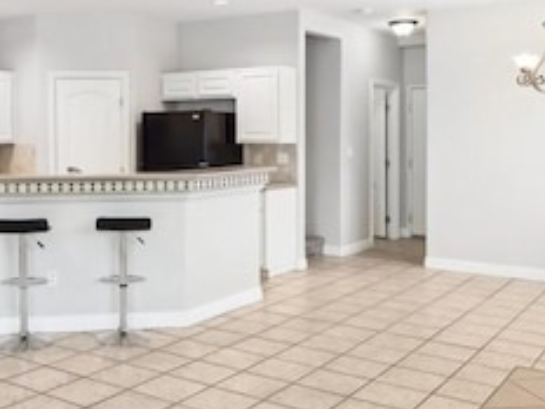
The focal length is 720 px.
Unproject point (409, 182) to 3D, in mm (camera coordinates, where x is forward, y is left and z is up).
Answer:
(10170, -1789, 340)

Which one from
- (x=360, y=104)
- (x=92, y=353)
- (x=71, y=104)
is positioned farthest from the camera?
(x=360, y=104)

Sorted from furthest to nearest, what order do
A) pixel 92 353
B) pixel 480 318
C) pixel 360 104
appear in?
pixel 360 104
pixel 480 318
pixel 92 353

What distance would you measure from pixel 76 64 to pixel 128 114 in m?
0.77

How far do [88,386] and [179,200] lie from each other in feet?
5.24

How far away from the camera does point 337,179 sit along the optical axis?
8.36 metres

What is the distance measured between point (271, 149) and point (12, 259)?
3442mm

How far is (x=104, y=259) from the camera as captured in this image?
509cm

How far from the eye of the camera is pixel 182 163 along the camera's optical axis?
282 inches

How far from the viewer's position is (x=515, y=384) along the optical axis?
4509 mm

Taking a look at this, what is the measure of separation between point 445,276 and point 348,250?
1.35 m

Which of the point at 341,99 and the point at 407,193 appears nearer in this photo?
the point at 341,99

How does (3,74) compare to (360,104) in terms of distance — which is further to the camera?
(360,104)

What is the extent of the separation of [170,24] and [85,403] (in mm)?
5111

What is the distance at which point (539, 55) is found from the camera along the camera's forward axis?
23.1 feet

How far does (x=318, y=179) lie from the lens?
852 cm

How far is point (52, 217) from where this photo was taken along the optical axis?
4930 millimetres

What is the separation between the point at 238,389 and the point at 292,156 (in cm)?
376

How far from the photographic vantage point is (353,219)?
8.73 meters

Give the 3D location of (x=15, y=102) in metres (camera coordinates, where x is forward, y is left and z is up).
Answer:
(7.40, 2.81, 1.11)

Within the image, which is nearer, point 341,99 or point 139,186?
point 139,186

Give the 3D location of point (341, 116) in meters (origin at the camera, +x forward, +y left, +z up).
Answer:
(8.30, -0.74, 1.02)

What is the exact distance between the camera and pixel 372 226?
9650mm
